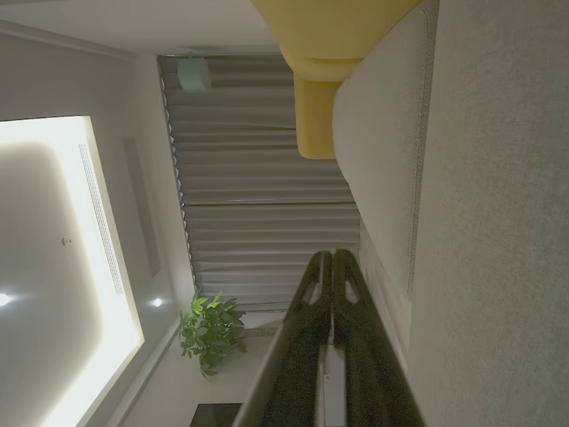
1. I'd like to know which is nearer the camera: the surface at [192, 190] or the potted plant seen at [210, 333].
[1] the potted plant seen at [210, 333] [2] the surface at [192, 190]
1
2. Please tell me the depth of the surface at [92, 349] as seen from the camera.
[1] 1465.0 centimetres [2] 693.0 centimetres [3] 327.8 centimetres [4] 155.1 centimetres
3
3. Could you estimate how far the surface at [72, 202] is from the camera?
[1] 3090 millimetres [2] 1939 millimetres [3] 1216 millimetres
1
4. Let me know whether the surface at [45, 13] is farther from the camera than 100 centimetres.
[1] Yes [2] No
1
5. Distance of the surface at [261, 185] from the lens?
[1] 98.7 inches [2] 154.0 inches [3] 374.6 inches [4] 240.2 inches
2
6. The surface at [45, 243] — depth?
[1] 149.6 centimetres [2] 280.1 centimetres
2
